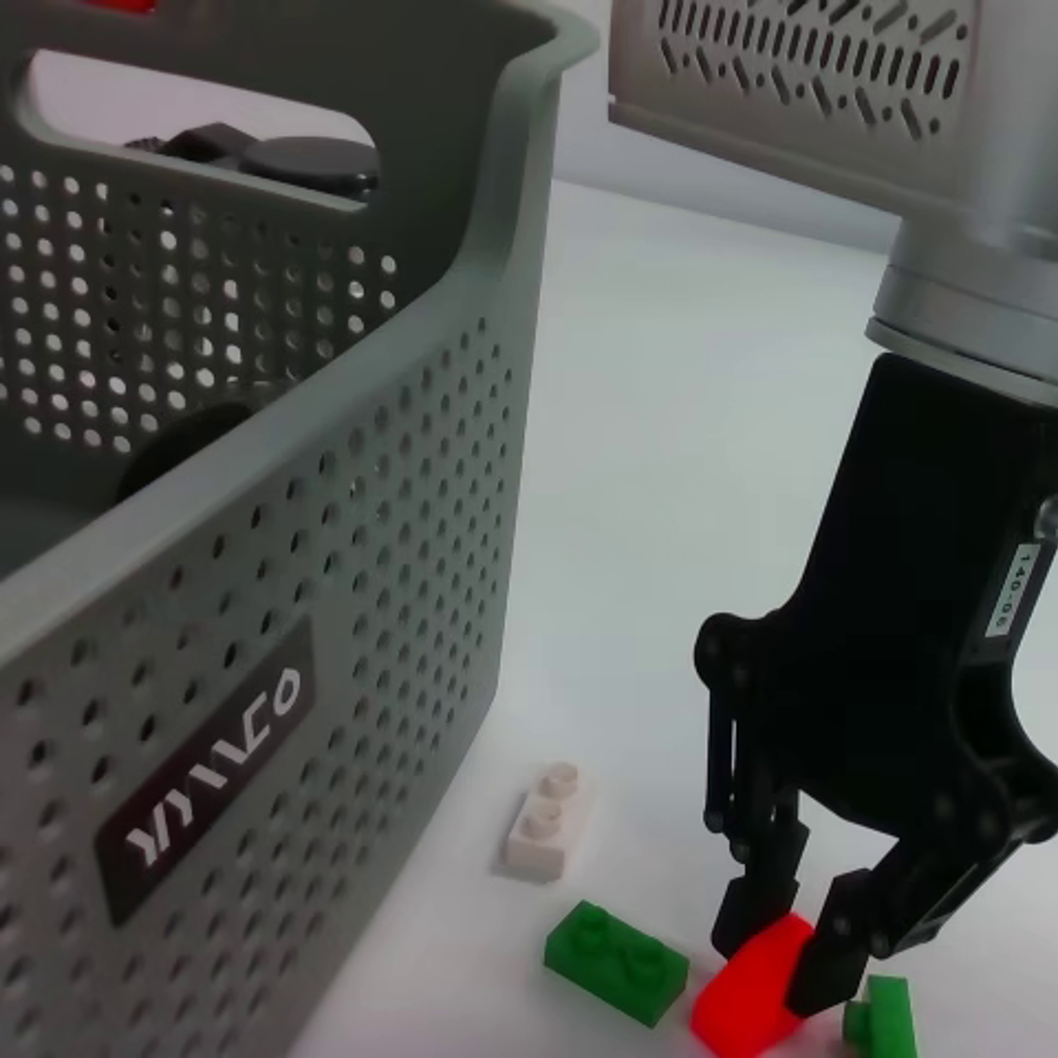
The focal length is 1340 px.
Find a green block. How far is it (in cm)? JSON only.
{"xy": [596, 948], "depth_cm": 31.6}
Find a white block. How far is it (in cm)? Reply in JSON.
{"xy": [552, 825], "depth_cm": 34.6}
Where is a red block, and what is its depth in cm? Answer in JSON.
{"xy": [741, 1019], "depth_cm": 29.7}
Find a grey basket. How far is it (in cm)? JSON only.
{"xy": [325, 549], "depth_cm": 23.6}
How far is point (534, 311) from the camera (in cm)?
32.5
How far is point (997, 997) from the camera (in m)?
0.332
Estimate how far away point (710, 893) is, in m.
0.348
